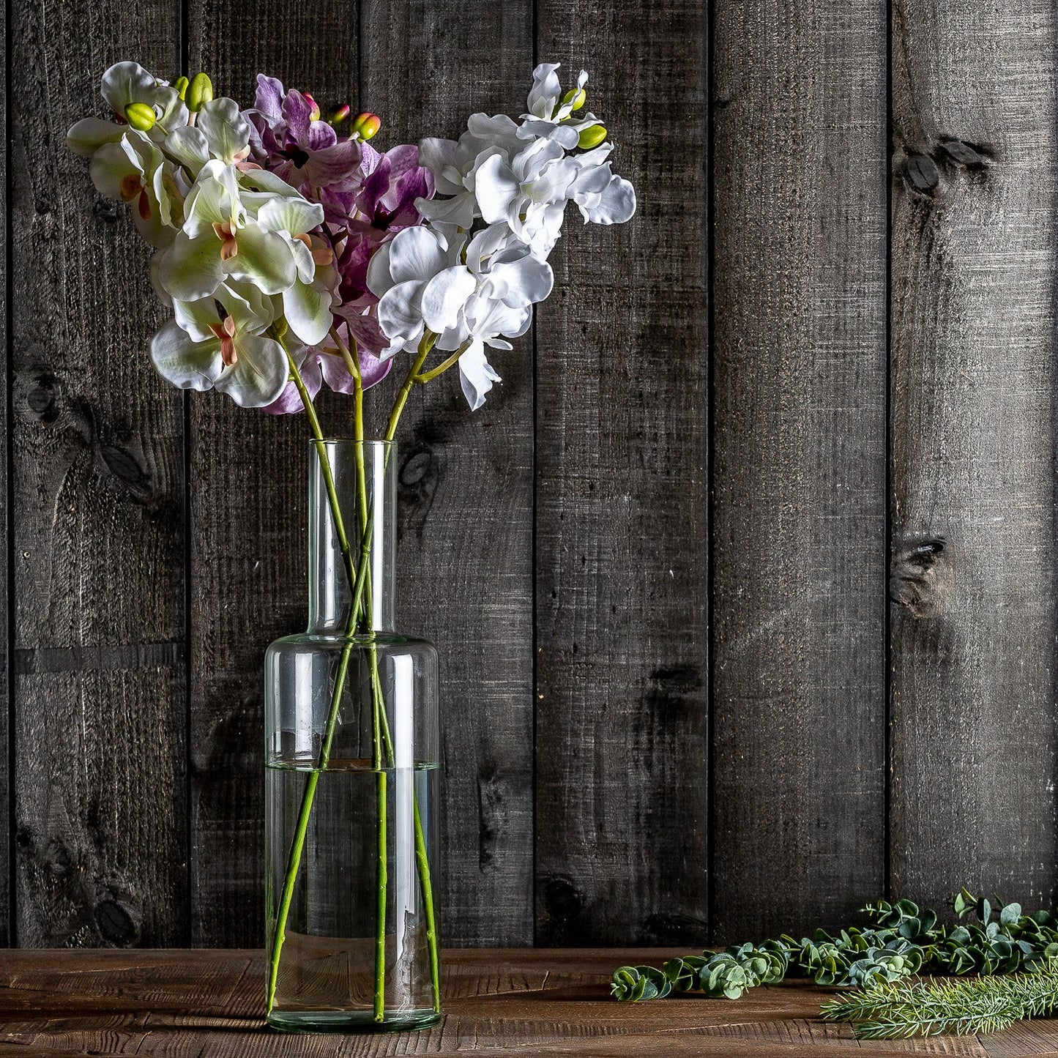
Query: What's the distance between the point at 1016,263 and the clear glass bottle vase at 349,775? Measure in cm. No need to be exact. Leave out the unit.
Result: 59
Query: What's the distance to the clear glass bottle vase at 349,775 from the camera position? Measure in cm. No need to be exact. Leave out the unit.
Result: 99
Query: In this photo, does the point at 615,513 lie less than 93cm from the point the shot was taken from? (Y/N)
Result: N.
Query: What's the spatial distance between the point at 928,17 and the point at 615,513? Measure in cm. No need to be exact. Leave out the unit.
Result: 41
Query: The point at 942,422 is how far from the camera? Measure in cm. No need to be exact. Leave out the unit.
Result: 120
